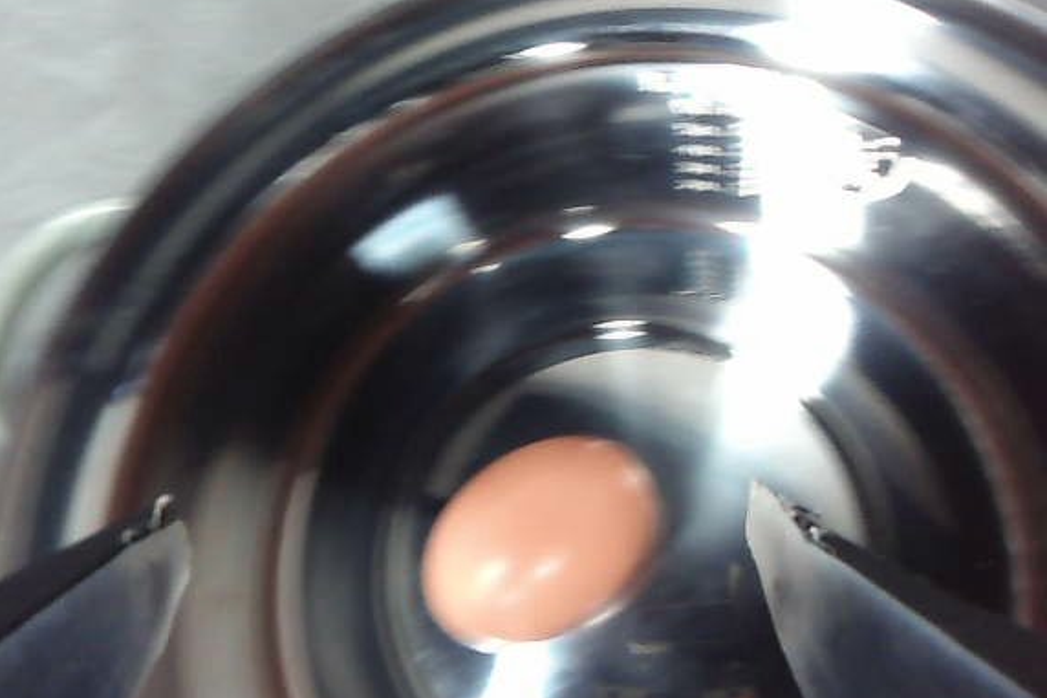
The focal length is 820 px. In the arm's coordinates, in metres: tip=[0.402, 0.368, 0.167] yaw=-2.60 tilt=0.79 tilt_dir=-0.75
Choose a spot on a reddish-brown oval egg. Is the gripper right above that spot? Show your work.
Reddish-brown oval egg: pixel (544, 543)
Going straight down, the gripper lands at: (538, 570)
Gap right in the picture ≈ 0.002 m
Gap up in the picture ≈ 0.006 m
Picture right, in the arm's axes = (cos(yaw), sin(yaw)) = (cos(-2.60), sin(-2.60)) = (-0.857, -0.516)
Picture up, in the arm's axes = (-sin(yaw), cos(yaw)) = (0.516, -0.857)
Move = gap right × picture right + gap up × picture up = 0.002 × (-0.857, -0.516) + 0.006 × (0.516, -0.857) = (0.001, -0.006) m
Target = tip + move = (0.402, 0.368) + (0.001, -0.006) = (0.403, 0.362) m
Length of the move = √(0.001² + (-0.006)²) = 0.006 m
Lined up (within 0.02 m)? 0.006 < 0.02, so yes
